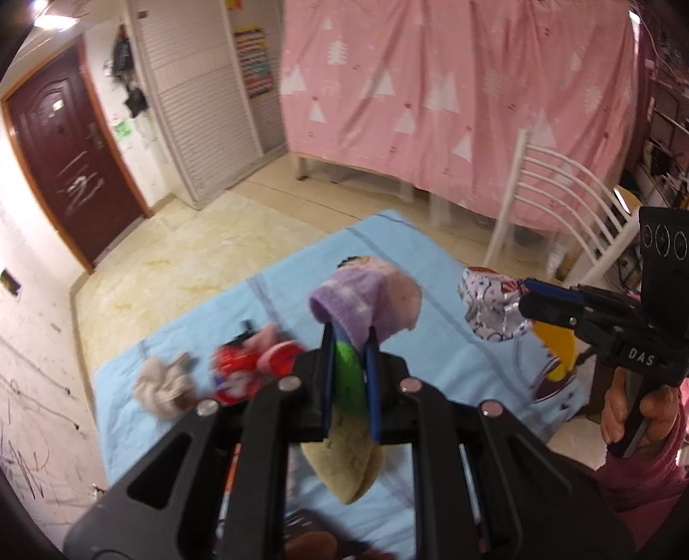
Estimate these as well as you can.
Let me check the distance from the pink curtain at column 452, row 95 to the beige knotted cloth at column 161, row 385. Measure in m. approx 1.424 metres
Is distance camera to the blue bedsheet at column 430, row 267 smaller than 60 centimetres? Yes.
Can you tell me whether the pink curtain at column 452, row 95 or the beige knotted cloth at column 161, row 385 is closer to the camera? The beige knotted cloth is the nearer one.
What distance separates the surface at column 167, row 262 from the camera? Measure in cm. 153.4 centimetres from the camera.
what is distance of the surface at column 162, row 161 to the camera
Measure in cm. 164.3 centimetres, roughly.
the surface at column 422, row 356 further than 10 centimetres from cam Yes.
